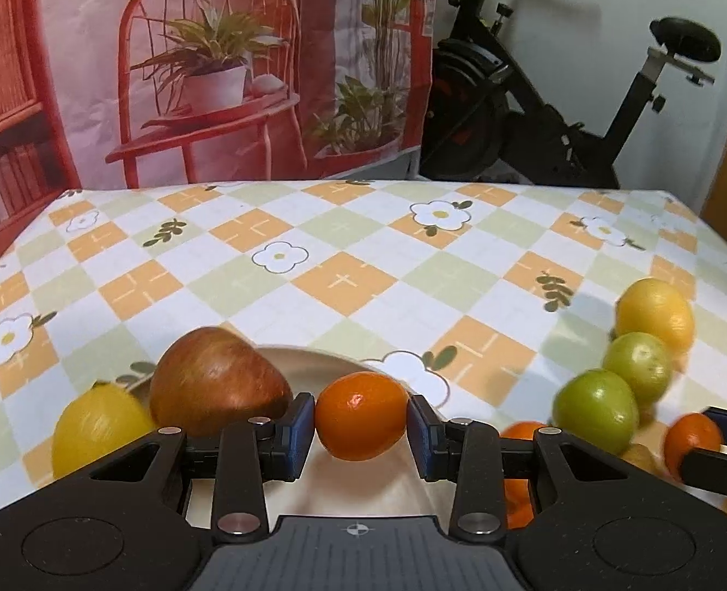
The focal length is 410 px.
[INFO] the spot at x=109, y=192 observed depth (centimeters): 42
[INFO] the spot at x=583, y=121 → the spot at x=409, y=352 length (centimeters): 135
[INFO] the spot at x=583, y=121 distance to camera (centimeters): 117
